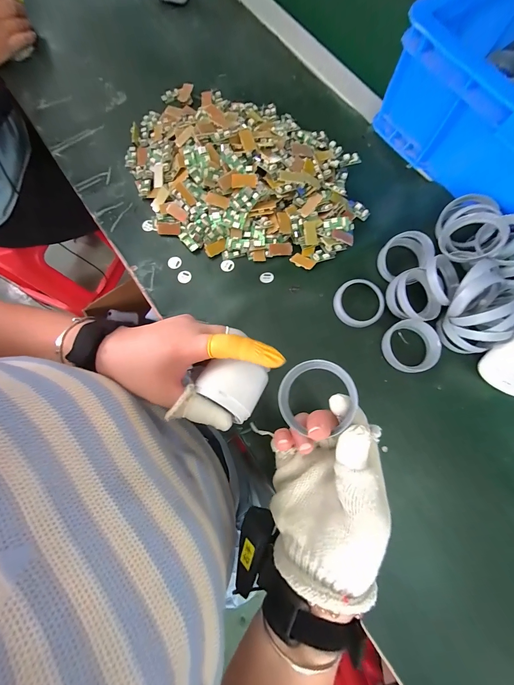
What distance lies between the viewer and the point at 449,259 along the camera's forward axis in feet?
1.036

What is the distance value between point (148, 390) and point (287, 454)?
128 millimetres

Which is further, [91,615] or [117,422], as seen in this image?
[117,422]

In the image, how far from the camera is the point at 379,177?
0.384m

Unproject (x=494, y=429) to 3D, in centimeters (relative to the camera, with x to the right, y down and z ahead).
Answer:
(27.0, 9.8, 31.4)

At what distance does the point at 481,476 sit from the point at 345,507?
9.17 inches

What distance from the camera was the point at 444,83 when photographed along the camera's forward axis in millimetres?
296

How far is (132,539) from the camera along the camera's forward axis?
16.7 centimetres

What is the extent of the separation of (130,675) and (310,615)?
131mm

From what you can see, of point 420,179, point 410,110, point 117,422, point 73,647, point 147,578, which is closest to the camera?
point 73,647

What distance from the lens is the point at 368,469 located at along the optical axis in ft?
0.622

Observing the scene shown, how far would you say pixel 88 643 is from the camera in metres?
0.132

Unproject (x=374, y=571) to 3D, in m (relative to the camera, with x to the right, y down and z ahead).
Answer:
(0.081, 0.159, 0.193)

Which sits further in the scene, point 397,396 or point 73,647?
point 397,396

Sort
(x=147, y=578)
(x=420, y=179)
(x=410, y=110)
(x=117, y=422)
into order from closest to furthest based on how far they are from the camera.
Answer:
(x=147, y=578), (x=117, y=422), (x=410, y=110), (x=420, y=179)

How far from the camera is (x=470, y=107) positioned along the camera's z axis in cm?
28.4

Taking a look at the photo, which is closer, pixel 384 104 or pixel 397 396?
pixel 397 396

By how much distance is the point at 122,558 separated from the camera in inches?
6.26

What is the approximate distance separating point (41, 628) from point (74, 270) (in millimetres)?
1202

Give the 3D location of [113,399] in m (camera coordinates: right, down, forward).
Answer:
(-0.115, 0.045, 0.213)

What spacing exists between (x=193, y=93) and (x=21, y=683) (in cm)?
60.1

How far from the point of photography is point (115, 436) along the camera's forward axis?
19.5 cm

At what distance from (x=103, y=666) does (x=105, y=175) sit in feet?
1.595
